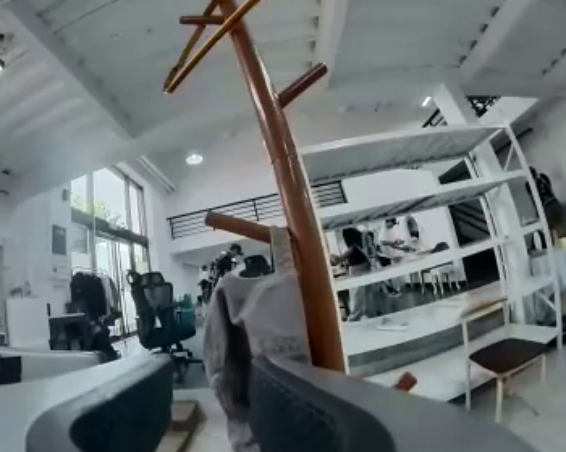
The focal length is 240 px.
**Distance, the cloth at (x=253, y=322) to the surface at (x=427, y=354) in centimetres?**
246cm

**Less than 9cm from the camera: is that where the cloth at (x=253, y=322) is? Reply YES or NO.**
NO

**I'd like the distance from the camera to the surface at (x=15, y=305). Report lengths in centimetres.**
142cm

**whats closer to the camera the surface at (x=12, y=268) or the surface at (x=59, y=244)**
The surface at (x=12, y=268)

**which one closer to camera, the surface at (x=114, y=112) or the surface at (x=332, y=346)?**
The surface at (x=332, y=346)

